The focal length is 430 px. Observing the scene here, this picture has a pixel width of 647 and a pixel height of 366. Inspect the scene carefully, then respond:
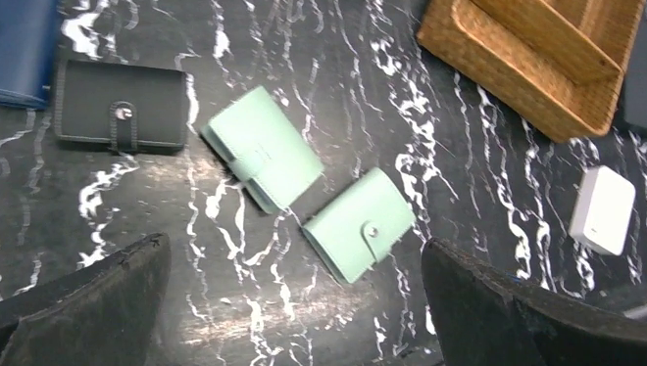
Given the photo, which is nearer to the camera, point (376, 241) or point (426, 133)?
point (376, 241)

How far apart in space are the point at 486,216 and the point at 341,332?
22.9 centimetres

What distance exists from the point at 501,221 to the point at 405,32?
0.841 ft

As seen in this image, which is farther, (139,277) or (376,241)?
(376,241)

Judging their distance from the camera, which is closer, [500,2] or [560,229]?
[500,2]

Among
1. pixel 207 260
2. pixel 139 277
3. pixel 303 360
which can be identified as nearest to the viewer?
pixel 139 277

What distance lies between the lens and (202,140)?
1.313ft

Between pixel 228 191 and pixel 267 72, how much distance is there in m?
0.128

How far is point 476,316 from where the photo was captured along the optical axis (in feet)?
0.344

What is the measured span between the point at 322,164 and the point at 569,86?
39.8cm

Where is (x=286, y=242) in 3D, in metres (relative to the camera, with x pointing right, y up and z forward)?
(-0.037, -0.059, 0.422)

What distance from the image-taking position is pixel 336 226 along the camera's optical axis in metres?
0.423

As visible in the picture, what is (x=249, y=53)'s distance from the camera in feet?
1.404

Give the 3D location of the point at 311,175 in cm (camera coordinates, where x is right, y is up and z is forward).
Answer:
(-1.2, 0.7, 40.7)

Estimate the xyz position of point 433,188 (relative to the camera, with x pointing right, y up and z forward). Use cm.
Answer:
(12.6, -0.6, 49.6)

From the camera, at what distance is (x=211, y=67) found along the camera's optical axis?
0.411m

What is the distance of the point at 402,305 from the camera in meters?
0.465

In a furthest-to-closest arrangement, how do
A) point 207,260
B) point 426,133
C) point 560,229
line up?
point 560,229
point 426,133
point 207,260

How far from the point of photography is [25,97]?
328 millimetres

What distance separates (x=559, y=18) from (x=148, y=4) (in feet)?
1.513

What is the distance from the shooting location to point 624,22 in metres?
0.588

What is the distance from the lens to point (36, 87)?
1.094 feet

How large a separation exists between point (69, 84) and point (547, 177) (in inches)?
21.92
